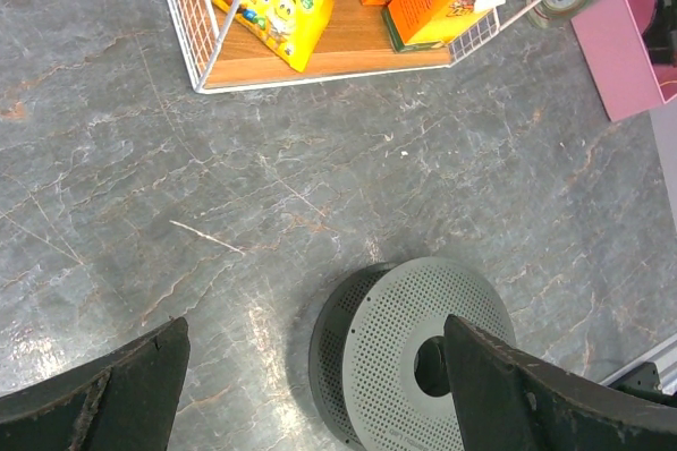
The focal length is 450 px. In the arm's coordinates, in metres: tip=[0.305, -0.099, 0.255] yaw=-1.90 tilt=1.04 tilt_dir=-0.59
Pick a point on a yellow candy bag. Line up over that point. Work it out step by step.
Yellow candy bag: at (289, 25)
Going straight down, the gripper lands at: (196, 327)
Error right in the image ≈ 0.064 m
Error up in the image ≈ 0.263 m
Image right, in the arm's axes = (cos(yaw), sin(yaw)) = (cos(-1.90), sin(-1.90)) = (-0.323, -0.946)
Image up, in the arm's axes = (-sin(yaw), cos(yaw)) = (0.946, -0.323)
Move = error right × image right + error up × image up = 0.064 × (-0.323, -0.946) + 0.263 × (0.946, -0.323) = (0.228, -0.145) m
Goal = tip + move = (0.305, -0.099) + (0.228, -0.145) = (0.533, -0.244) m
Distance to move = √(0.228² + (-0.145)²) = 0.270 m
Lined up before the move (within 0.02 m)? 0.270 ≥ 0.02, so no
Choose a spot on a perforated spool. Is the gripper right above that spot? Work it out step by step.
Perforated spool: at (406, 427)
Going straight down, the gripper lands at: (196, 327)
Error right in the image ≈ 0.168 m
Error up in the image ≈ -0.085 m
Image right, in the arm's axes = (cos(yaw), sin(yaw)) = (cos(-1.90), sin(-1.90)) = (-0.323, -0.946)
Image up, in the arm's axes = (-sin(yaw), cos(yaw)) = (0.946, -0.323)
Move = error right × image right + error up × image up = 0.168 × (-0.323, -0.946) + (-0.085) × (0.946, -0.323) = (-0.135, -0.131) m
Goal = tip + move = (0.305, -0.099) + (-0.135, -0.131) = (0.170, -0.230) m
Distance to move = √((-0.135)² + (-0.131)²) = 0.188 m
Lined up (within 0.02 m)? 0.188 ≥ 0.02, so no
